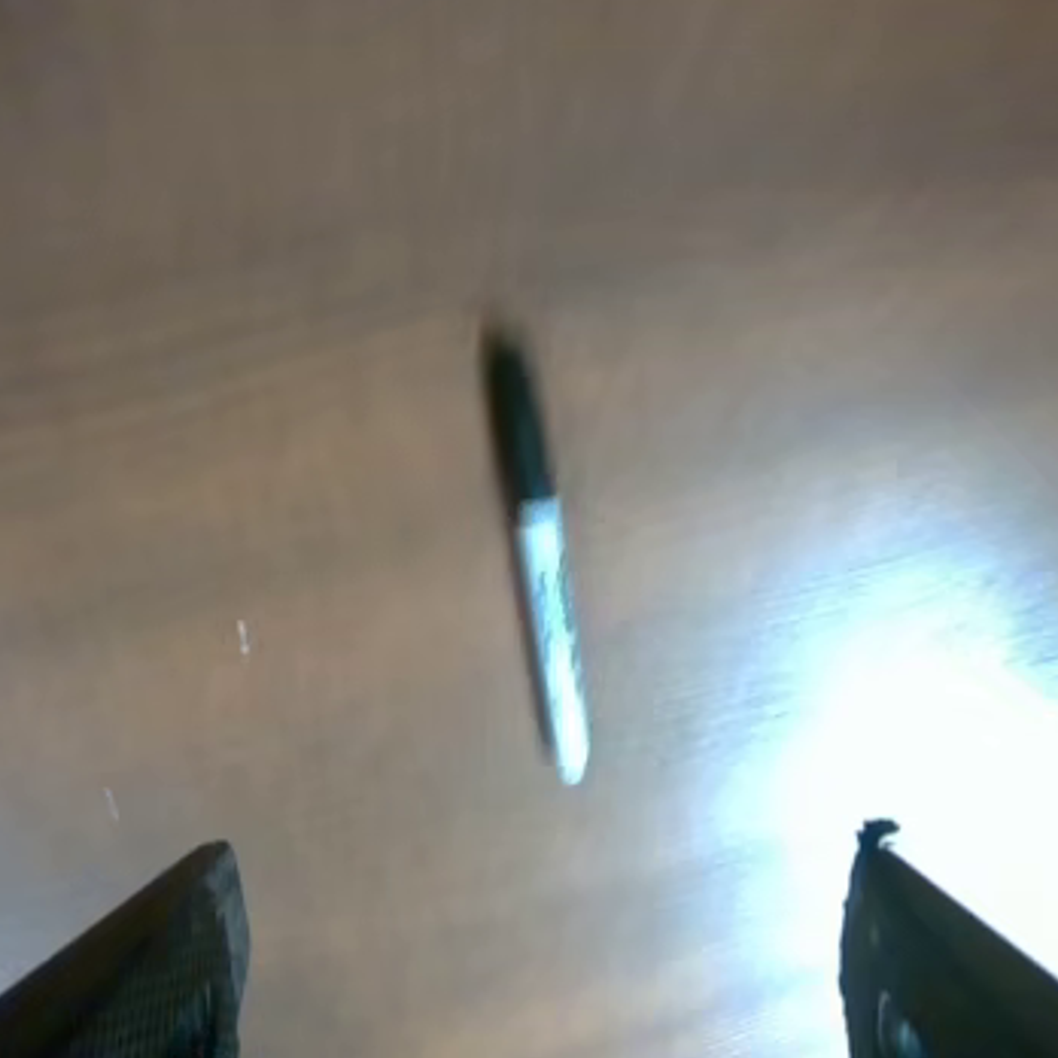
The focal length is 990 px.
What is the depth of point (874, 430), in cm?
30.7
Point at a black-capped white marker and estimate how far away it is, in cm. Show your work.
Position in the image: (506, 369)
Endpoints: (503, 330), (577, 780)
Apparent size = sqrt((577 - 503)^2 + (780 - 330)^2) = 456 px
True size: about 14.4 cm
Depth = focal length * true size / apparent size = 990 * 14.4 / 456 = 31.3 cm
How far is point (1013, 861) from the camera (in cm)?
34.5
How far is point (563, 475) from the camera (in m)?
0.298
